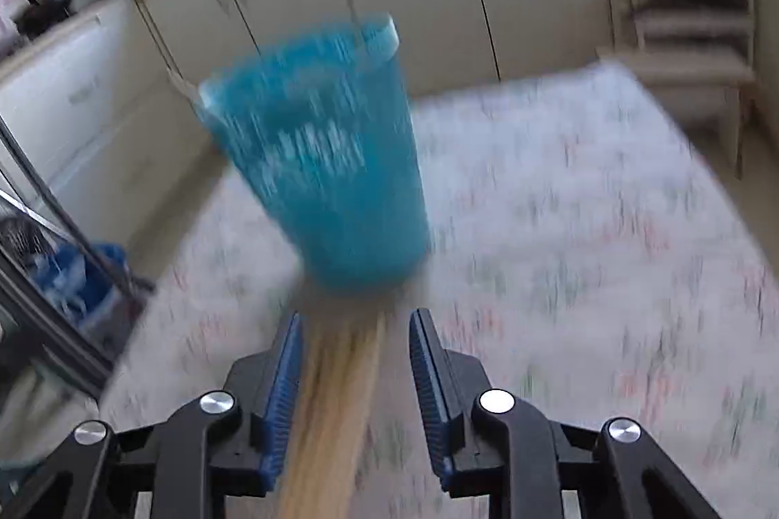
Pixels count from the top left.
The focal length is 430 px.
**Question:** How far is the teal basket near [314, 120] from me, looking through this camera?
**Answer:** 0.209 metres

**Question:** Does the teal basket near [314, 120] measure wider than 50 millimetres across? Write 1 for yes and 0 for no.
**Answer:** 1

